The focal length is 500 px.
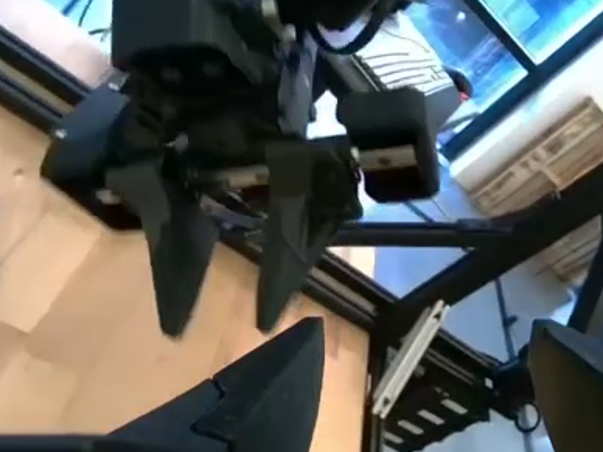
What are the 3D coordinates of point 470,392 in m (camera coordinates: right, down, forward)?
(0.245, 0.242, 0.692)

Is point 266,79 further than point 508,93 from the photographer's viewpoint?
No

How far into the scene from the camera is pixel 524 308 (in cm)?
300.3

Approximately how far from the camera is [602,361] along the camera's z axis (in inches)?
2.96

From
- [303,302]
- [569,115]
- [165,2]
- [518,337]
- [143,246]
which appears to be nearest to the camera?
[165,2]

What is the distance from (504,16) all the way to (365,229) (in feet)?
10.372

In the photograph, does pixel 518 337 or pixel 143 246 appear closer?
pixel 143 246

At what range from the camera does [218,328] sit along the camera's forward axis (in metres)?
0.514

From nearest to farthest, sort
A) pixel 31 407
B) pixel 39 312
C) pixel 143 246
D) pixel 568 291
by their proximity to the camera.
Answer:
pixel 31 407
pixel 39 312
pixel 143 246
pixel 568 291

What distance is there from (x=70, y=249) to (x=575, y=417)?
463mm

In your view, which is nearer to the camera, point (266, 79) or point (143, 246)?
point (266, 79)

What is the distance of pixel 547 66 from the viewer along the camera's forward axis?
3.046 m

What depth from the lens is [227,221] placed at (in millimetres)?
577

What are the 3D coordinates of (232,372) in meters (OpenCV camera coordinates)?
(-0.010, 0.022, 0.079)

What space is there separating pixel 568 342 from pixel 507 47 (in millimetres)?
3481

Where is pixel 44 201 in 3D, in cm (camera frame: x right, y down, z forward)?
(-22.4, -2.1, 48.4)

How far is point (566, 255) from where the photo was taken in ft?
11.816

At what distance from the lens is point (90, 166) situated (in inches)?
10.25

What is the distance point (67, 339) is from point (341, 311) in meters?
0.313

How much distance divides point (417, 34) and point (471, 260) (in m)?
0.965

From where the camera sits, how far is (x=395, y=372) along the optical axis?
0.581 metres

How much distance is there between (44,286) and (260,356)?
40.5 cm

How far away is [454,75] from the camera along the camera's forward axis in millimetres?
1331
